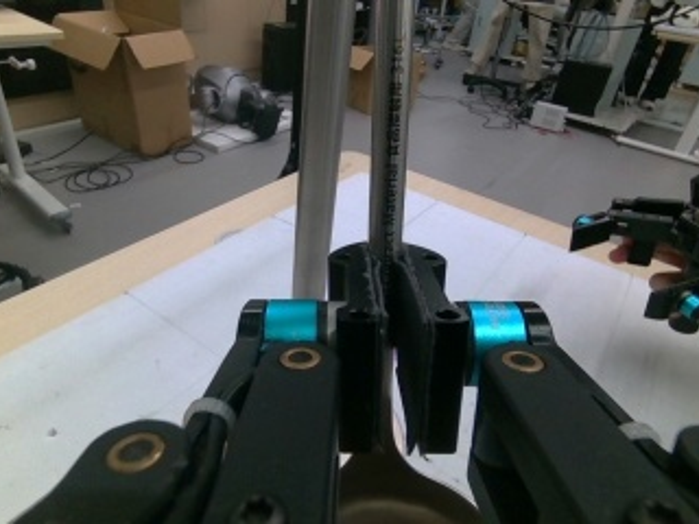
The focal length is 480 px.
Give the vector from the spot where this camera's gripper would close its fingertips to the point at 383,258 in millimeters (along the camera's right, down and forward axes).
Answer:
(1, -8, -5)

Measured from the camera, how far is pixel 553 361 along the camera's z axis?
0.234ft

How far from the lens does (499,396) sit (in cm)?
6.6

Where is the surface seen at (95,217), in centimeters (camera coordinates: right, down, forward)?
(-92.8, -16.3, 169.7)

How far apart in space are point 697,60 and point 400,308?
452.9cm

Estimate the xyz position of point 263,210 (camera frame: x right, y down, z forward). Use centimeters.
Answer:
(-11.3, -6.7, 61.9)

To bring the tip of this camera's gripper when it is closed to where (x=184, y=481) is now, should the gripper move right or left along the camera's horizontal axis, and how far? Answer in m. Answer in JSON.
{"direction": "left", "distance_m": 0.025}

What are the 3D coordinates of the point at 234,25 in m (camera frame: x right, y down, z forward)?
(-0.688, -1.420, 2.809)

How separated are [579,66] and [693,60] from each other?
3.935 feet

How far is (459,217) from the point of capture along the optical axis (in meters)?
0.632

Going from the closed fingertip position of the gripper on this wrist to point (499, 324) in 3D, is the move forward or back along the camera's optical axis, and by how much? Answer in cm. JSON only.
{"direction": "back", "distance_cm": 3.1}

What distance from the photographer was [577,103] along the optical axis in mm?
3151

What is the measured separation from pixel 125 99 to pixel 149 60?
0.761 feet

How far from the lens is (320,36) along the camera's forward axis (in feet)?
0.570

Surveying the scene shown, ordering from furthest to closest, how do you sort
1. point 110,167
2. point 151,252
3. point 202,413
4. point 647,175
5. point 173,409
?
point 647,175 → point 110,167 → point 151,252 → point 173,409 → point 202,413

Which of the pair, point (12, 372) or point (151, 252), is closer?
point (12, 372)

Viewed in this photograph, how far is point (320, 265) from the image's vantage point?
23.0 cm

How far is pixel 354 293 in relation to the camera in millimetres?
90

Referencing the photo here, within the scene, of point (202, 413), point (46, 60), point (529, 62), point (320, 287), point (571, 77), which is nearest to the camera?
point (202, 413)

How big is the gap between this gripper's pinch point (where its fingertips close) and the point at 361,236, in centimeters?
45.0

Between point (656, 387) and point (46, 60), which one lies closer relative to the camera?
point (656, 387)

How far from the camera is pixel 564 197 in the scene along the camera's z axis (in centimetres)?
225.5

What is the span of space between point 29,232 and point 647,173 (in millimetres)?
2959

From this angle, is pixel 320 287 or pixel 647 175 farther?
pixel 647 175

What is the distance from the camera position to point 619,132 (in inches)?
121.23

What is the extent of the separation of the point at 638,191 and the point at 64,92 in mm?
2935

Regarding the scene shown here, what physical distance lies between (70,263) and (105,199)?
0.420 meters
